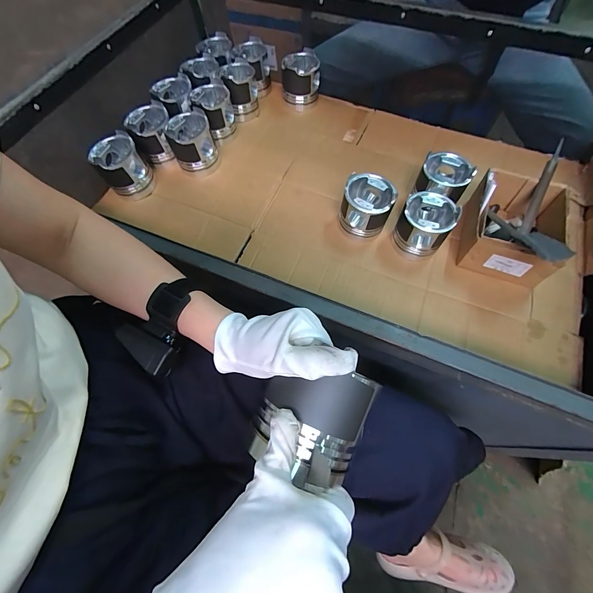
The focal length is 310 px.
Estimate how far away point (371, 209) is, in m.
0.58
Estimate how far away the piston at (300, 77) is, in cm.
82.3
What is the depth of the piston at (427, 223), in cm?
61.1
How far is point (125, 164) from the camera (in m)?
0.64
